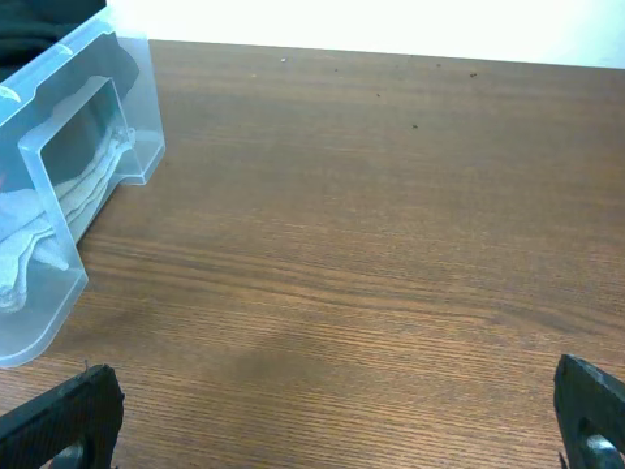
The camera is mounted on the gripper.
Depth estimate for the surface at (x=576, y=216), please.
336 millimetres

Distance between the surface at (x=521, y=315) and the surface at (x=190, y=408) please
210 millimetres

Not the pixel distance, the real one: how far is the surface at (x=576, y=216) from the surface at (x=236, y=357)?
285 millimetres

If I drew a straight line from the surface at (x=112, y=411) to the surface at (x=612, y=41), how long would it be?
652 millimetres

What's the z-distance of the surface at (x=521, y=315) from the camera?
270 millimetres

